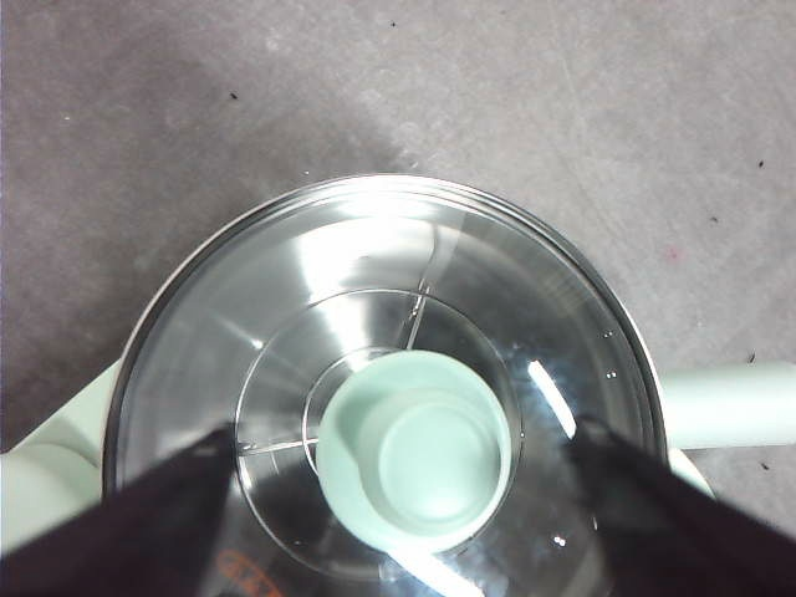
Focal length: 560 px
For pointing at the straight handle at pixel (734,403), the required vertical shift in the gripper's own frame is down.
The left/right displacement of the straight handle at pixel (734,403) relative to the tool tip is 11.6 cm right.
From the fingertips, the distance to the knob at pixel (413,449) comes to 0.6 cm.
